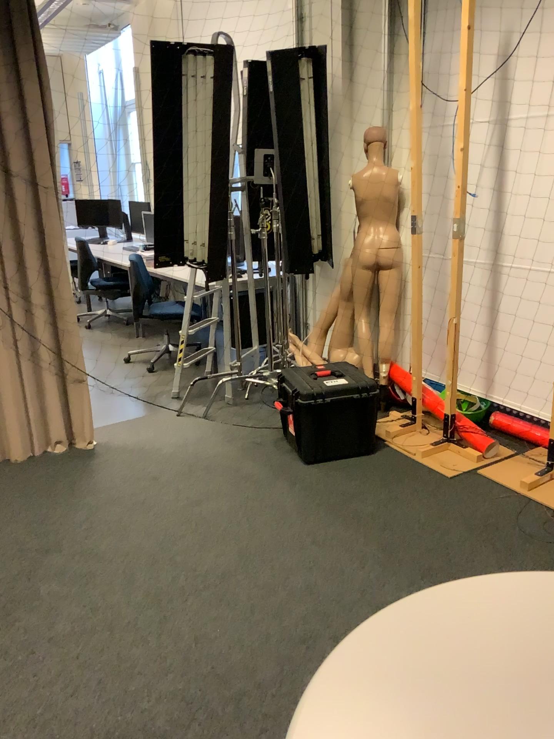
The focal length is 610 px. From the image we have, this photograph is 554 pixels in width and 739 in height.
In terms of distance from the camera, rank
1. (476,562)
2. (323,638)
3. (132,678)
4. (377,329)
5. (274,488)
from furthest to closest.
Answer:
(377,329), (274,488), (476,562), (323,638), (132,678)

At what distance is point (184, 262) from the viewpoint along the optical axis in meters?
3.90

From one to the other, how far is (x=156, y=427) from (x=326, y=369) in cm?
113

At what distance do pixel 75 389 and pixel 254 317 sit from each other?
63.0 inches

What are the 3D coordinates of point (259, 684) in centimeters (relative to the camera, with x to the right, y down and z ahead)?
(-5, 99, 188)

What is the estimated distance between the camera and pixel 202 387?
4.48m

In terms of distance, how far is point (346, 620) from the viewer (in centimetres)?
216

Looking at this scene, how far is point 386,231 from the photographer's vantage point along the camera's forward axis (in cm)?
377

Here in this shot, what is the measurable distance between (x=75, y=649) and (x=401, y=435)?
2.07 m

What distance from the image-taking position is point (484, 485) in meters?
3.02

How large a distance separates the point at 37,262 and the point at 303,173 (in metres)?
1.62

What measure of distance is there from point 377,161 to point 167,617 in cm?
284

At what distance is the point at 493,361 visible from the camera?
3553 mm

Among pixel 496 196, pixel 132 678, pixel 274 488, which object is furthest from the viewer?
pixel 496 196

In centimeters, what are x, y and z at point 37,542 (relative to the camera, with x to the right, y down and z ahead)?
(-103, 78, 265)

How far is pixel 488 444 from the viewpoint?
3.38 meters

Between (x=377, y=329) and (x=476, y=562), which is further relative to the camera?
(x=377, y=329)

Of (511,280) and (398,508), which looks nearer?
(398,508)

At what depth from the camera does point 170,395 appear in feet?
14.3

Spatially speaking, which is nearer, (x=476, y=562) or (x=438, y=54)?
(x=476, y=562)

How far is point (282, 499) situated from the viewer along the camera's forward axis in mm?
2971

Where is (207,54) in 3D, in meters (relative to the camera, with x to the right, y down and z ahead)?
(-0.39, -1.75, 3.51)

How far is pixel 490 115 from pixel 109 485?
2798 millimetres
